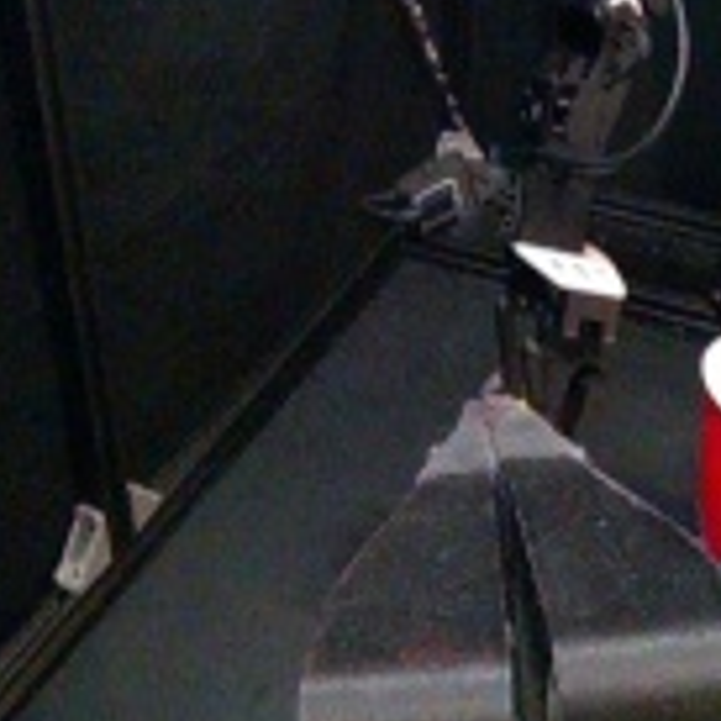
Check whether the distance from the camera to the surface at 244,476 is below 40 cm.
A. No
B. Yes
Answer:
A
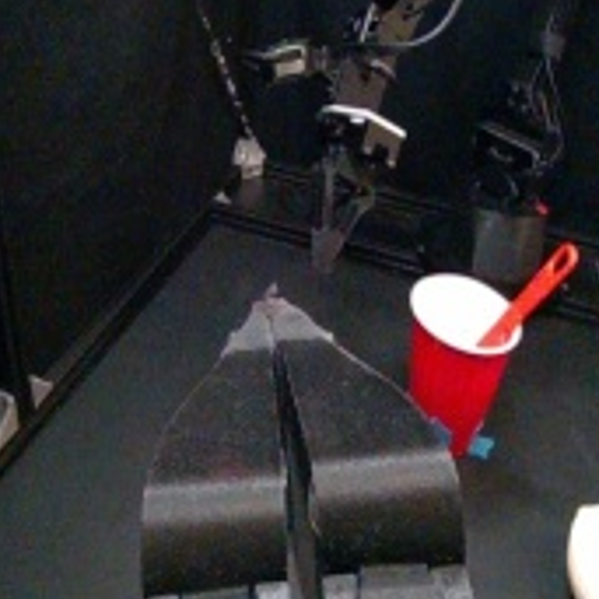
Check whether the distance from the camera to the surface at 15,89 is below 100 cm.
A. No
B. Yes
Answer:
B
